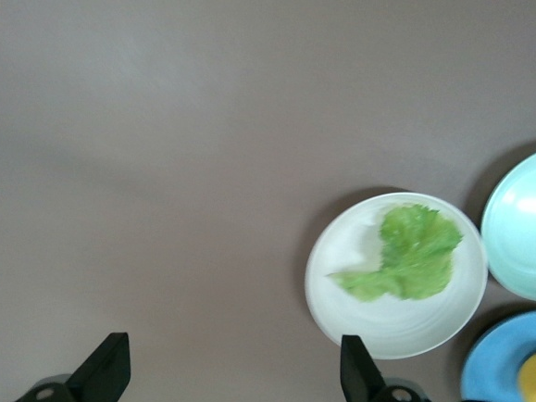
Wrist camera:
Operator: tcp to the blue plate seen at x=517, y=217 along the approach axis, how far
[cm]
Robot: 29
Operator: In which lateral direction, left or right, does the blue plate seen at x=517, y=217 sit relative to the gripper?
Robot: right
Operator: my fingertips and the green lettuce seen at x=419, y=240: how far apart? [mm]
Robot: 353
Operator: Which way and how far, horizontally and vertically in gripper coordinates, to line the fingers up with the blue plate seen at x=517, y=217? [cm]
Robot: right 34 and up 4
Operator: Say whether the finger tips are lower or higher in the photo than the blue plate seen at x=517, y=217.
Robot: lower
